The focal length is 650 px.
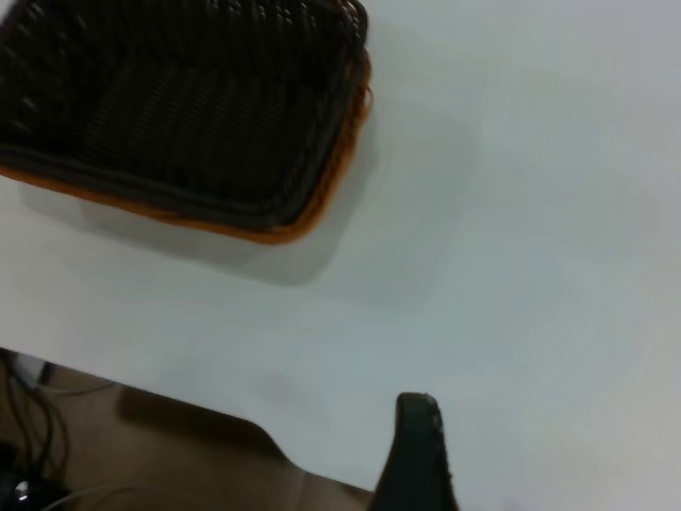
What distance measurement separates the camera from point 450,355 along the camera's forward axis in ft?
1.790

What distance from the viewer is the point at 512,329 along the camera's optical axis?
0.549 m

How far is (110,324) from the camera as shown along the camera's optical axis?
0.571m

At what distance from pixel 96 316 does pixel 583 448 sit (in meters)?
0.423

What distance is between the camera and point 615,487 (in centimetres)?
50.7

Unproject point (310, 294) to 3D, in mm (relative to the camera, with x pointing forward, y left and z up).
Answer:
(569, 22, -29)

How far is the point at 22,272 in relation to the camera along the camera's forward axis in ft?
1.938

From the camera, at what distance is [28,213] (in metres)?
0.608

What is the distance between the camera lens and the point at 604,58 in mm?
618

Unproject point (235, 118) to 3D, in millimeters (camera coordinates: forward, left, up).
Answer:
(613, 93, 134)

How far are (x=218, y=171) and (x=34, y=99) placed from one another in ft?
0.576

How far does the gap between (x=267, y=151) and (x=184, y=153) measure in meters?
0.078

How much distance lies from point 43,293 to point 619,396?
50.0 cm

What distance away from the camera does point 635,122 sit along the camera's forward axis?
0.597m

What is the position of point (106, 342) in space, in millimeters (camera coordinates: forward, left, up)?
(566, 198, -71)

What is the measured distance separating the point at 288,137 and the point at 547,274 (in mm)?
263

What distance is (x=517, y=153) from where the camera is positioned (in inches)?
23.45

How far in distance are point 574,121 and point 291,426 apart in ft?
1.230
